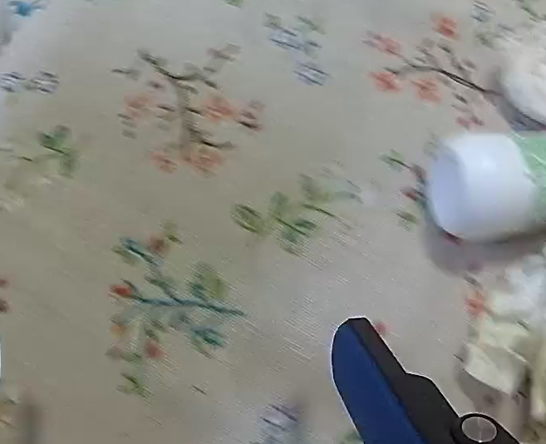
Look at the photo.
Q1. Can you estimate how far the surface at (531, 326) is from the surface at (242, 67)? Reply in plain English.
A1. Close to 14.3 centimetres.

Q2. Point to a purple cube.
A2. I can't find the purple cube in this picture.

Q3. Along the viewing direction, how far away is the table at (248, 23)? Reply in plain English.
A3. Roughly 19.1 centimetres from the viewpoint.

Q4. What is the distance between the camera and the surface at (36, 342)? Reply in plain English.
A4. It's about 15.2 centimetres away.

